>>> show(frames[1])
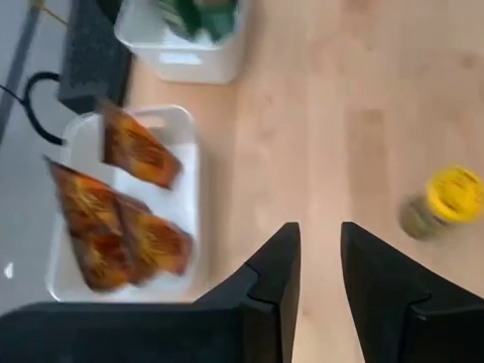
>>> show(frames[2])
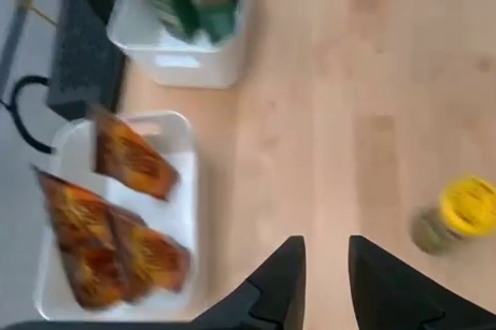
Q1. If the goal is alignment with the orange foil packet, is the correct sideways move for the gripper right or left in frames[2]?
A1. left

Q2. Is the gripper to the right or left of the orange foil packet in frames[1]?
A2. right

